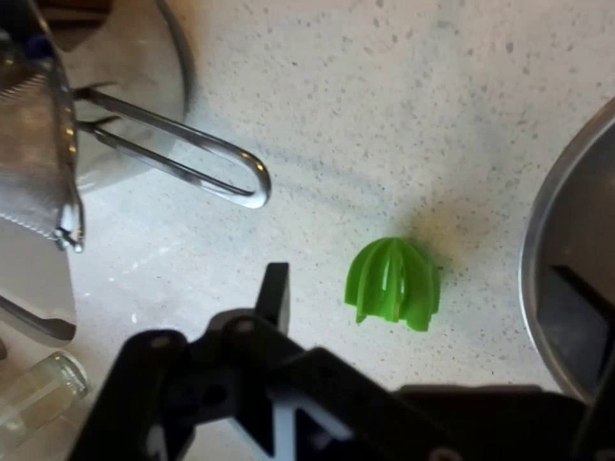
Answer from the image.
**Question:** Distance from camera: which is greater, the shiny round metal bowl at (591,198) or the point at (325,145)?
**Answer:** Comparing the shiny round metal bowl at (591,198) with the point at (325,145), the object at greater depth is the point at (325,145).

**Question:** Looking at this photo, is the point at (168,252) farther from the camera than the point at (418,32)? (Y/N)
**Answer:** Y

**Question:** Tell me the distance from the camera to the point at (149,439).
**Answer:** The camera sees the point at (149,439) at a depth of 82 mm.

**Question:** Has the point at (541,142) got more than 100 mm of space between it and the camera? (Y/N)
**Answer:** Y

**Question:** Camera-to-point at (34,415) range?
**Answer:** The point at (34,415) has a depth from the camera of 559 mm.

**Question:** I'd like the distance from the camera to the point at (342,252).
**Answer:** The estimated depth of the point at (342,252) from the camera is 335 mm.

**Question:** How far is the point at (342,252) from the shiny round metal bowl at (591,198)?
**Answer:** The vector from the point at (342,252) to the shiny round metal bowl at (591,198) has a length of 169 mm.

